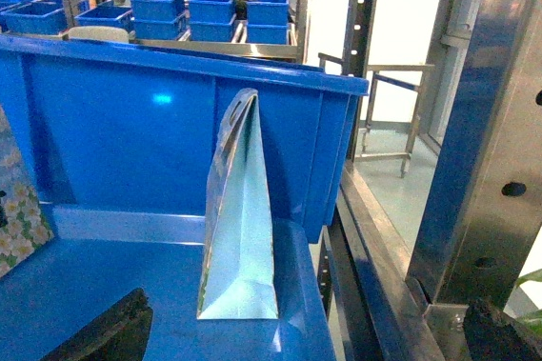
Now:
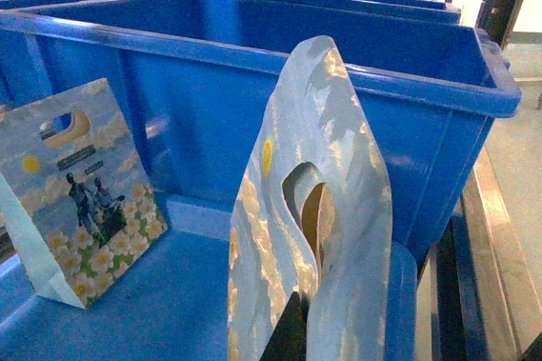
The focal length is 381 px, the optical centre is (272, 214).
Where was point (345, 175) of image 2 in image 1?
moved
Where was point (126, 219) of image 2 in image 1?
[7, 217]
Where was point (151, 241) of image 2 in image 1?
[36, 246]
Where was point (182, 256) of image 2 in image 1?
[74, 258]
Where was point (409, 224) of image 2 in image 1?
[299, 205]
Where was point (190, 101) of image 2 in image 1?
[81, 104]
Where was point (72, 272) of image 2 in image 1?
out of view
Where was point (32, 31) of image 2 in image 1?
out of view
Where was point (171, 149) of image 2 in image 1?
[61, 157]
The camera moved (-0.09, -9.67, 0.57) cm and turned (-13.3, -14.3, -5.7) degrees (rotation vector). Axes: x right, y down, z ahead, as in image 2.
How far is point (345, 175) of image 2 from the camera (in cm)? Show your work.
In image 1: it moved, so can't triangulate
Depth ≈ 7.3 cm
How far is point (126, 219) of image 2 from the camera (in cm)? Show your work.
In image 1: (7, 217)
Lens distortion: small
Without the rotation = (7, 217) rotated by (13.3, 14.3, 5.7) degrees = (129, 112)
Disparity in y = 112 − 219 = -107 px
Pixels from centre = 112 − 214 = -102 px
Depth = (focal length × move down − pixels from centre × move ahead) / disparity = (381 × (-9.67) − (-102) × 0.57) / (-107) = (-3684.27 − (-58.14)) / (-107) = -3626.13 / (-107) = 33.9 cm
